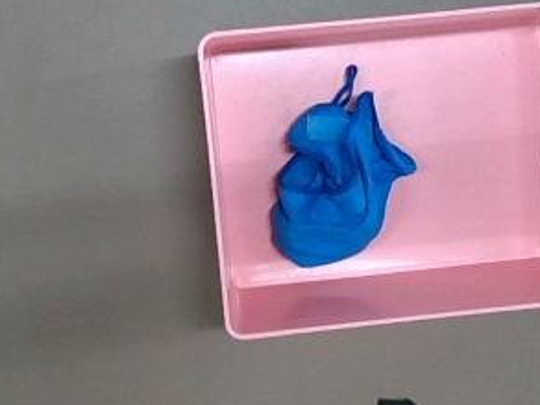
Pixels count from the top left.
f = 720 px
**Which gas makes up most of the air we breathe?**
Nitrogen

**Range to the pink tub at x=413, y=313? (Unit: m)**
0.60 m.

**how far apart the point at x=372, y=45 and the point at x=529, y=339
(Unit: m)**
0.31 m.

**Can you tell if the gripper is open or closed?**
No, too little of the gripper is in view to tell whether it's open or closed.

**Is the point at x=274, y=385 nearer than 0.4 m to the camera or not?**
No.

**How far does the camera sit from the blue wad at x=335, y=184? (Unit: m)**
0.63 m.

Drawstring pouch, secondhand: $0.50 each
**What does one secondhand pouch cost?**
$0.50

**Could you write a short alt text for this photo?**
A crumpled blue fabric item lies in a pink tray on a grey surface.

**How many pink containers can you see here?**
There is one pink container.

